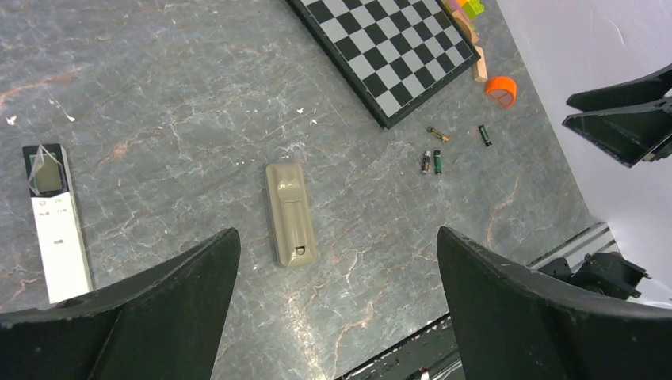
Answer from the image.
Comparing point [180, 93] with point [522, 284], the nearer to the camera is point [522, 284].
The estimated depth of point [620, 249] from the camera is 75.7 cm.
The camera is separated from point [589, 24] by 70.3 cm.
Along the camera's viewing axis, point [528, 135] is 72.6 cm out.
